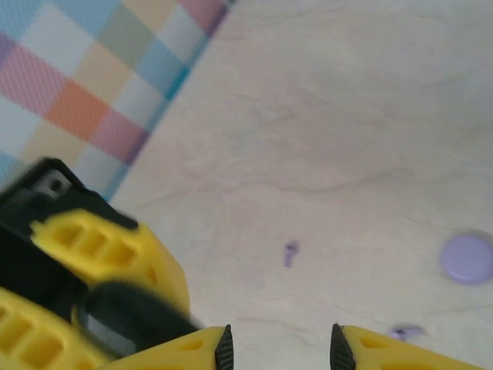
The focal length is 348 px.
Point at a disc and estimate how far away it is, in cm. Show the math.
Position in the image: (469, 258)
Edge pixels: (469, 232), (469, 284)
Apparent size = 284 − 232 = 52 px
Physical size ≈ 5.2 cm
Distance = focal length × physical size ÷ apparent size = 348 × 5.2 ÷ 52 = 34.8 cm
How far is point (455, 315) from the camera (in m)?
0.34
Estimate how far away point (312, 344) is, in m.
0.40
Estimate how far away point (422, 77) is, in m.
0.45
